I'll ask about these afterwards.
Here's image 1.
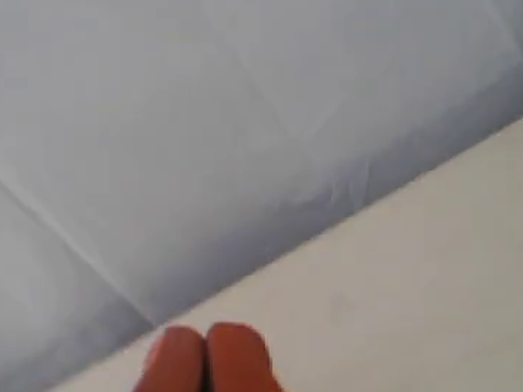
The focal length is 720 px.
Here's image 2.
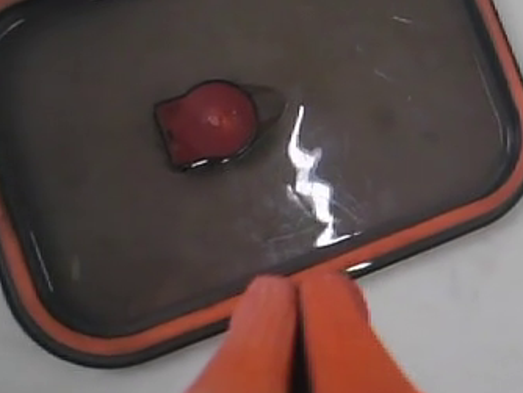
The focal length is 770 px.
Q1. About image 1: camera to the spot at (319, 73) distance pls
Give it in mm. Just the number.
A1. 631

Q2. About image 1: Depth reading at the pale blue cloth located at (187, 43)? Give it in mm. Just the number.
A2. 585

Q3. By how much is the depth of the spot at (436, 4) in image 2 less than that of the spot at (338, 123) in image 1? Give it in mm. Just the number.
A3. 337

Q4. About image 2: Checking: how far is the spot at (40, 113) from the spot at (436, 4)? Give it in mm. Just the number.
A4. 171

